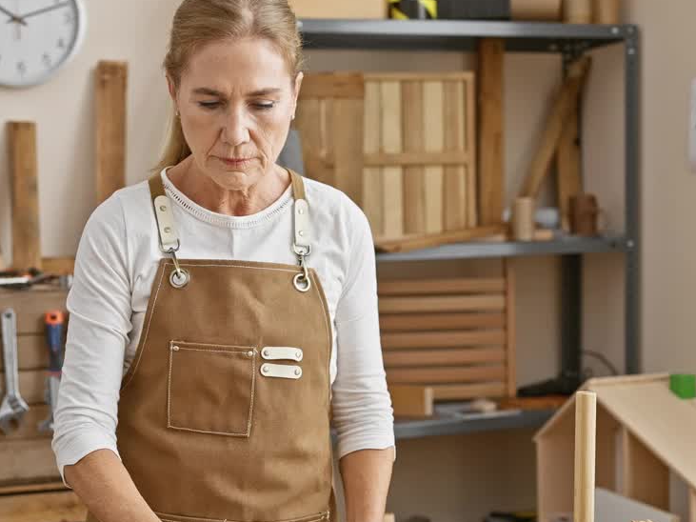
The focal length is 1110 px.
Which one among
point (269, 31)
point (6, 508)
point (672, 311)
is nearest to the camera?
point (269, 31)

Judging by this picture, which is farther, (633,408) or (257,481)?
(633,408)

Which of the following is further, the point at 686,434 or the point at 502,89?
the point at 502,89

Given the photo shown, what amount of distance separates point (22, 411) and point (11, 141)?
836mm

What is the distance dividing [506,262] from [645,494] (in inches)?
35.3

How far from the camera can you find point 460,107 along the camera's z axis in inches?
131

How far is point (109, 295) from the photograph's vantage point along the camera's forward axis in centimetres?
155

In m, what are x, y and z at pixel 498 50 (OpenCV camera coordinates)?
(0.47, -0.66, 3.51)

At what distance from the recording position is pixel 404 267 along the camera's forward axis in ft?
11.7

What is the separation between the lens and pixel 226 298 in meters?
1.64

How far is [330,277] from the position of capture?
5.51ft

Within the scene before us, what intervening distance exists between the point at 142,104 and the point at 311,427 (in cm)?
184

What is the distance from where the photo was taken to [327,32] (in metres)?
3.00

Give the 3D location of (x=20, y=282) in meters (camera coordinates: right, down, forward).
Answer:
(-0.85, 0.06, 2.85)

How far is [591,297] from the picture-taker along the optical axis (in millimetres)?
3649

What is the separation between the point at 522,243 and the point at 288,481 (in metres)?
1.75

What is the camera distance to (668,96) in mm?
3194

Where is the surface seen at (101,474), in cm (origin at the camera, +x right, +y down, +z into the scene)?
(-33, 29, 147)

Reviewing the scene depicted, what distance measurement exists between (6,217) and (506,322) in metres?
1.53

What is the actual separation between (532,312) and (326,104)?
41.4 inches

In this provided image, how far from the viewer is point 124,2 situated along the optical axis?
3253 mm

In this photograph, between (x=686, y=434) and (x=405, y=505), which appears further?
(x=405, y=505)

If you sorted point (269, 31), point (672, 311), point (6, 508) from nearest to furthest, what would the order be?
1. point (269, 31)
2. point (6, 508)
3. point (672, 311)
